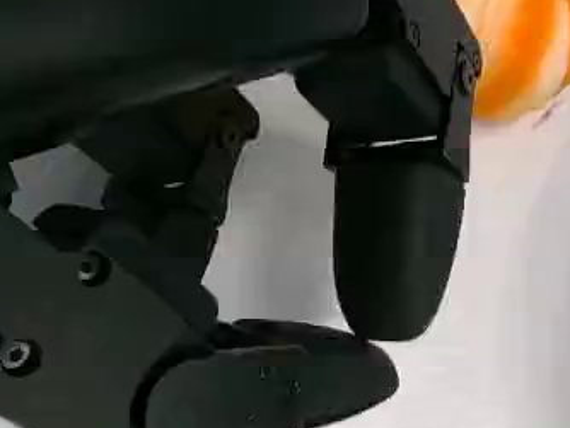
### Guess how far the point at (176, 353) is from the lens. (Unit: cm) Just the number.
9.0

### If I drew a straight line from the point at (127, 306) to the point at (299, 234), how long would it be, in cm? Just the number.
10.6

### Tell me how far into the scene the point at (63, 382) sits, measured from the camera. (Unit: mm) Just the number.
82

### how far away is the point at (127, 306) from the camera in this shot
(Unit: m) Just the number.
0.086

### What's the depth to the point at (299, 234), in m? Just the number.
0.189

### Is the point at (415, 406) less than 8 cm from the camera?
no

